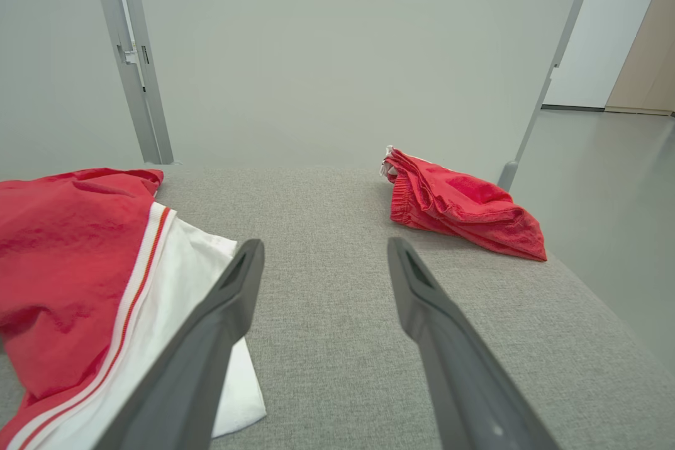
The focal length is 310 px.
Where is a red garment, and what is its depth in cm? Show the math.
Pixel: (449, 203)
Opposite edges: (394, 185), (543, 237)
Size in the image = sqrt((543 - 394)**2 + (237 - 185)**2) = 158 px
Real size ~ 15.3 cm
Depth = focal length * real size / size in the image = 310 * 15.3 / 158 = 30.0 cm
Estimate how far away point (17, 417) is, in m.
0.146
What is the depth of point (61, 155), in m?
0.754
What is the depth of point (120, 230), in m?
0.200
